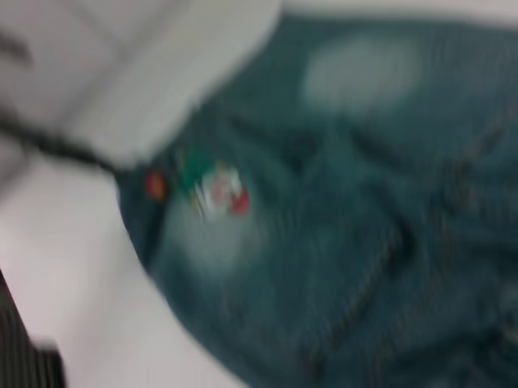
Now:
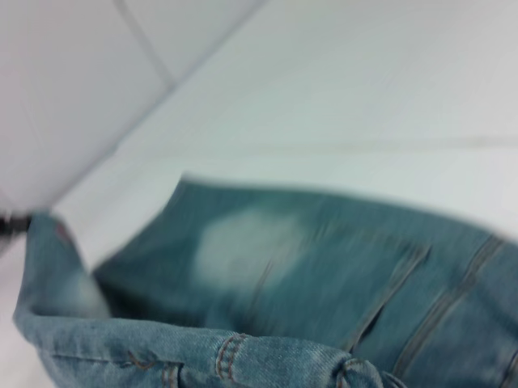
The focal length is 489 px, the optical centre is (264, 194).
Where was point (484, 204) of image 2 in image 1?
out of view
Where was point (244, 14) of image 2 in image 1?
out of view
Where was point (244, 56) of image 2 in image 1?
out of view
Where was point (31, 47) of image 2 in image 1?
out of view
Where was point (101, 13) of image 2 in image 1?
out of view
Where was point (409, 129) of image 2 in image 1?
out of view
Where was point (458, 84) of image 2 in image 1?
out of view
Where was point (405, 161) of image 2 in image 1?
out of view
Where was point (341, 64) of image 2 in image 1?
out of view
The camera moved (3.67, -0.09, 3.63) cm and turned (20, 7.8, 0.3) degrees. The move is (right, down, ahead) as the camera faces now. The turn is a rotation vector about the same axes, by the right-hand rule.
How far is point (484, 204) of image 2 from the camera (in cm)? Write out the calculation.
Match in image 1: out of view, so can't triangulate
Depth ≈ 36.9 cm
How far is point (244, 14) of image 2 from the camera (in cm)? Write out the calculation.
Match in image 1: out of view, so can't triangulate
Depth ≈ 114.6 cm
